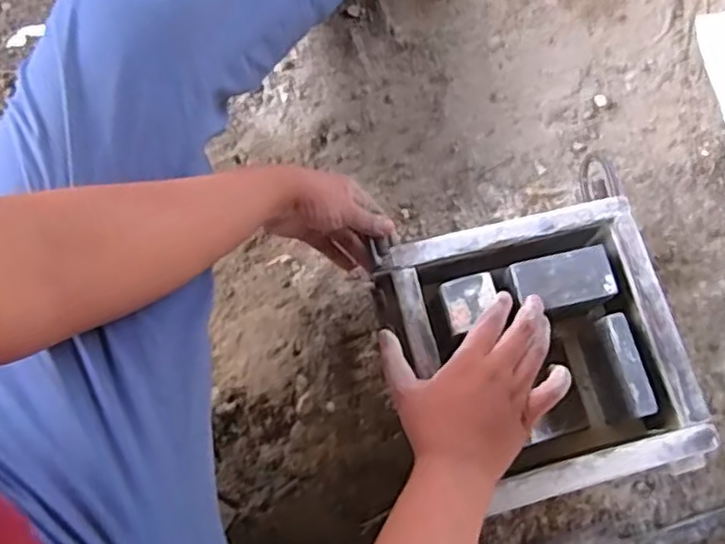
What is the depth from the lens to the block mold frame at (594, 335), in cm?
64.7
